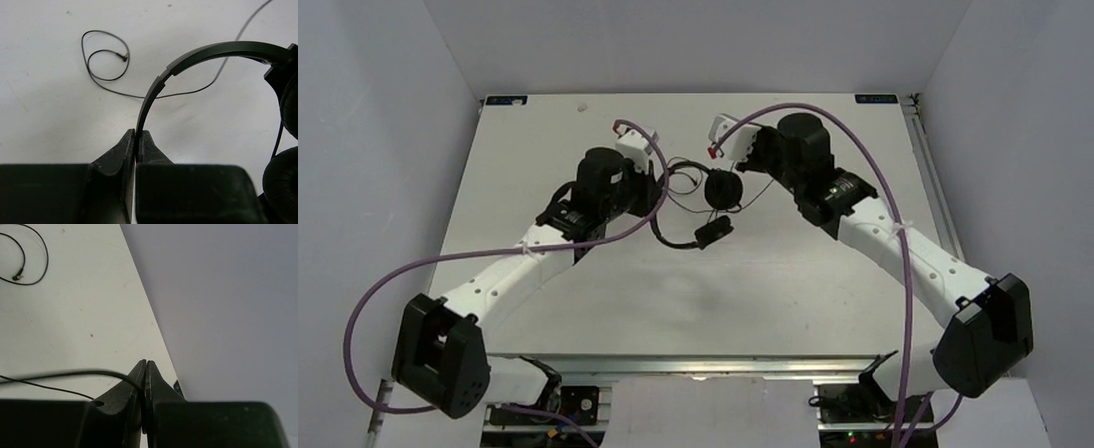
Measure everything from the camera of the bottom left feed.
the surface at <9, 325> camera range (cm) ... 32.3
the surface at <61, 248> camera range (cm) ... 40.0
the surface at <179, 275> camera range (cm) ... 52.0
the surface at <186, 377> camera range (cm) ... 66.6
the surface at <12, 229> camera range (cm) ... 34.0
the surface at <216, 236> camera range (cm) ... 43.5
